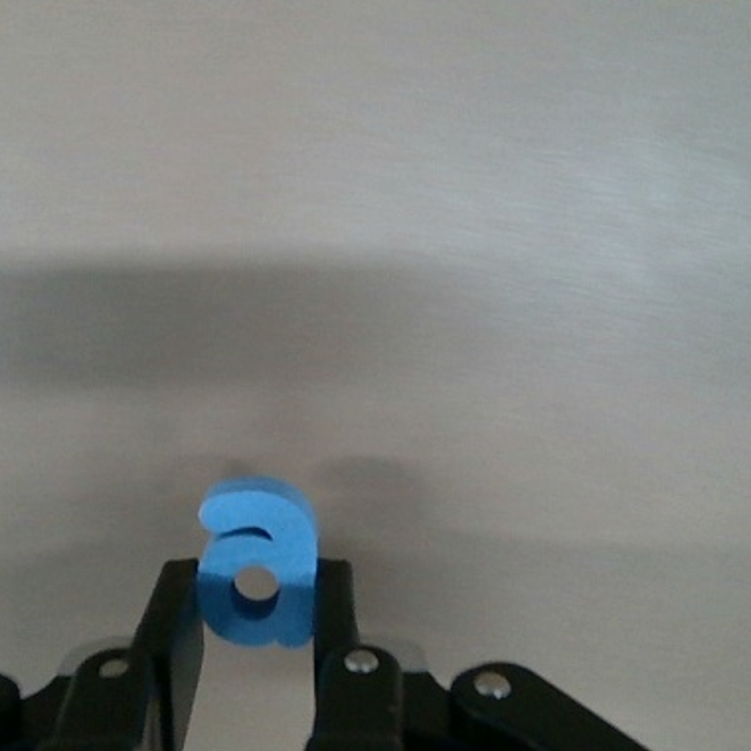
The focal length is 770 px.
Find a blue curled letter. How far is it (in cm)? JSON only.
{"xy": [259, 518], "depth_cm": 14.4}
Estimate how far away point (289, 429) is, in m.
0.180
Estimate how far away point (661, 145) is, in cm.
16.9
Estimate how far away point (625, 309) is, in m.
0.173
